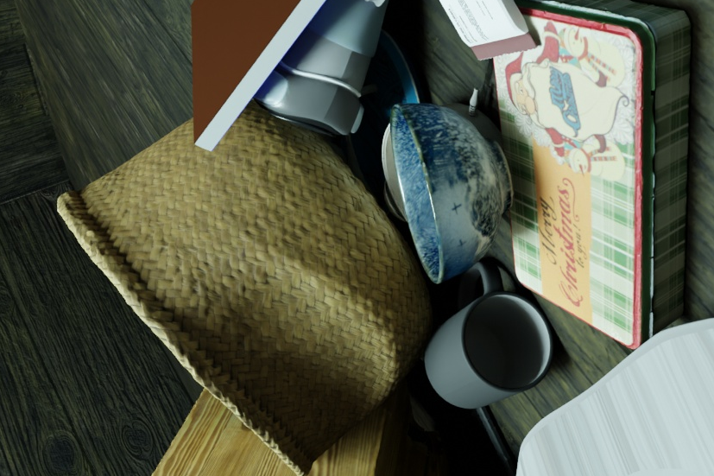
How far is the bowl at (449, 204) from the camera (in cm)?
50.2
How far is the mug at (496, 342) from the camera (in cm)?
64.6
